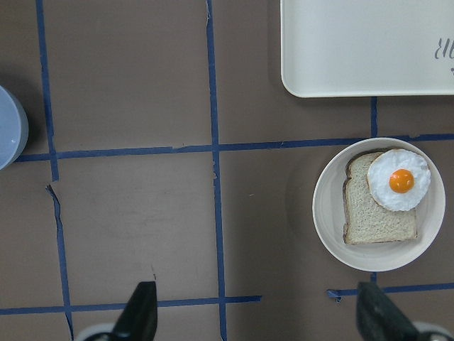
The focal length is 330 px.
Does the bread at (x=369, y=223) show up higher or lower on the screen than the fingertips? higher
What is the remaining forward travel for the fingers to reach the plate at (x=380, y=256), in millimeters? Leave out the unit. 335
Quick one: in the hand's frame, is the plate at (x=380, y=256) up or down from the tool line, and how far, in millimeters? 110 down
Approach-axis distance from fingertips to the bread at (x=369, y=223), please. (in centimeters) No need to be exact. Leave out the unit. 33
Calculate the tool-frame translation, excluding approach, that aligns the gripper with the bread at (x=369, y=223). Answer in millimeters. 195 to the right, then 56 down
